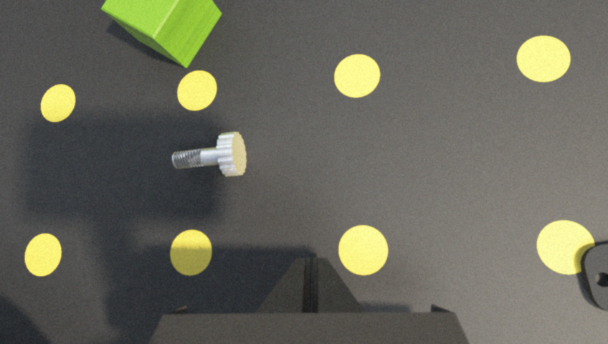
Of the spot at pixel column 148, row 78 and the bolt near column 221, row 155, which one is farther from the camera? the spot at pixel column 148, row 78
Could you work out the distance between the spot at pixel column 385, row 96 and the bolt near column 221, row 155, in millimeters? 57mm
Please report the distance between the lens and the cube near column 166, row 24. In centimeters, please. 14.5cm
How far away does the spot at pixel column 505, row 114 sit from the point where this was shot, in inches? 5.5in
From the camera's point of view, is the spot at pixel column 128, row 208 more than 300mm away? no
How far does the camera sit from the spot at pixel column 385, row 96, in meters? 0.149m
